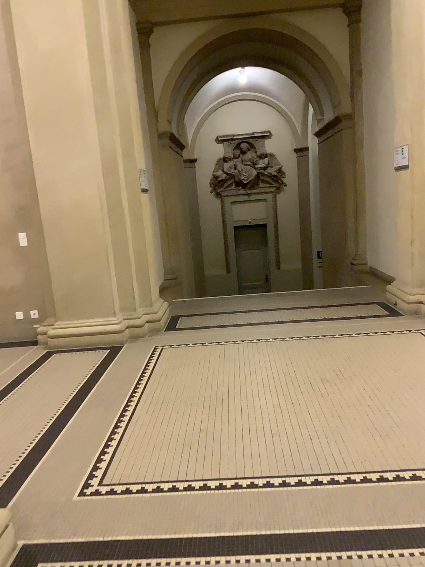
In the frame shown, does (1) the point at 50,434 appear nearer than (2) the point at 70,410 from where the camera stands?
Yes

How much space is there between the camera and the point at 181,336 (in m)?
4.97

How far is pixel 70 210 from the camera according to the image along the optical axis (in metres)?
4.81

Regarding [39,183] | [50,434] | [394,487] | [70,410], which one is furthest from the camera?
[39,183]

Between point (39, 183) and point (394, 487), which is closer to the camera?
point (394, 487)

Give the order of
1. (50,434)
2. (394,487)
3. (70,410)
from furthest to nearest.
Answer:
(70,410) → (50,434) → (394,487)

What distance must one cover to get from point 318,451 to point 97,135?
372 centimetres

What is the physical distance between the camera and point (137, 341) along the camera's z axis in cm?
495

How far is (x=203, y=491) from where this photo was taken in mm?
2359

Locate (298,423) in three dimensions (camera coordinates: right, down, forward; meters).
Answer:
(0.55, 0.92, 2.96)

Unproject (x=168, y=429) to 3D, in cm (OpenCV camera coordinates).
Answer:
(-28, 98, 301)

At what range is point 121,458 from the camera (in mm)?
2715

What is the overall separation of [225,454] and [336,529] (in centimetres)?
80

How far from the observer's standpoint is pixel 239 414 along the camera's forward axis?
3150mm

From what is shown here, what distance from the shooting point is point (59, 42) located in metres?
4.55

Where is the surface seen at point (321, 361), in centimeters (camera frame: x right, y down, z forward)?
(93, 71, 400)

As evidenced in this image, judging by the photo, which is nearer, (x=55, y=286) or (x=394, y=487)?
(x=394, y=487)

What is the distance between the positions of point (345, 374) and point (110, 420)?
1801 mm

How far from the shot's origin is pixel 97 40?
15.8ft

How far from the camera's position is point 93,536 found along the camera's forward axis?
2082 mm

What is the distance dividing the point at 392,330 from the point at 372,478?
2.53 m

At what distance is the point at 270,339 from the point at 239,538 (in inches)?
110

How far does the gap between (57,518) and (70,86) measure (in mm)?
3892
